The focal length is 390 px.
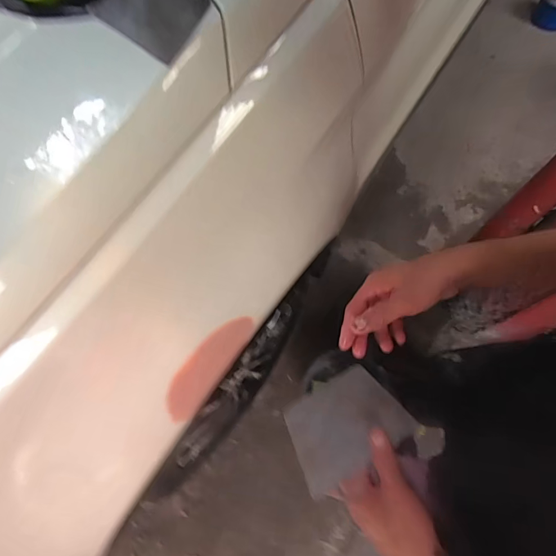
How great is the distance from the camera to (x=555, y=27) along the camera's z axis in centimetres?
156.0

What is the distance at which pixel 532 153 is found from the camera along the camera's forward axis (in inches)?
59.91

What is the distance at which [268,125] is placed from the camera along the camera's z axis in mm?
584

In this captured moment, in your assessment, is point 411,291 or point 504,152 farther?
point 504,152

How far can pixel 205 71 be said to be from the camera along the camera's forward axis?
0.449 metres

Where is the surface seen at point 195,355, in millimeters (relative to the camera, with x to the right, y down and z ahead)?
(-117, 110, 556)

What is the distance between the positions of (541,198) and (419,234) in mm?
700

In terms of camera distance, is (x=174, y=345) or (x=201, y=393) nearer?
(x=201, y=393)

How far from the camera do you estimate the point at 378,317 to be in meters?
0.447

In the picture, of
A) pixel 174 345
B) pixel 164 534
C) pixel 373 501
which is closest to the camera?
pixel 373 501

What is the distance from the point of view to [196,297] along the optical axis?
68.8 centimetres

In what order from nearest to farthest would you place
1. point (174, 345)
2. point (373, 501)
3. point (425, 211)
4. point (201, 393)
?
point (373, 501)
point (201, 393)
point (174, 345)
point (425, 211)

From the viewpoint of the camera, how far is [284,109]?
23.71 inches

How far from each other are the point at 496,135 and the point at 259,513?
1646 mm

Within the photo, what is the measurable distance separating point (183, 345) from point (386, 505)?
0.439 m

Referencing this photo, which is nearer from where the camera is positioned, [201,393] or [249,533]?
[201,393]

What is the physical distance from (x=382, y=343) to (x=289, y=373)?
90.6cm

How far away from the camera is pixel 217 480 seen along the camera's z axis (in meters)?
1.252

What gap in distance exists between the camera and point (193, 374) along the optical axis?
56.3cm

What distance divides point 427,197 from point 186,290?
123.0 centimetres

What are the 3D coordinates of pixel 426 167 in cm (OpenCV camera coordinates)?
(60.7, -44.9, 160.1)

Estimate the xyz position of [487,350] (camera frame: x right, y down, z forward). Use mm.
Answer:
(397, 137, 744)

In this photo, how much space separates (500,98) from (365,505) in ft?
5.534
